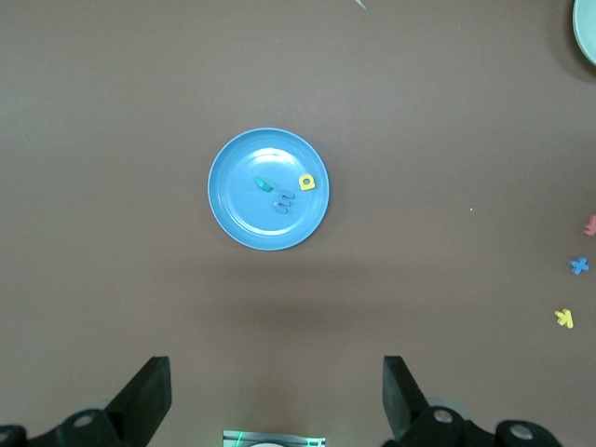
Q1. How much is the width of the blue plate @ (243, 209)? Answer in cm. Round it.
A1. 20 cm

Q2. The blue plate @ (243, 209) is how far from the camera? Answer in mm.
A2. 605 mm

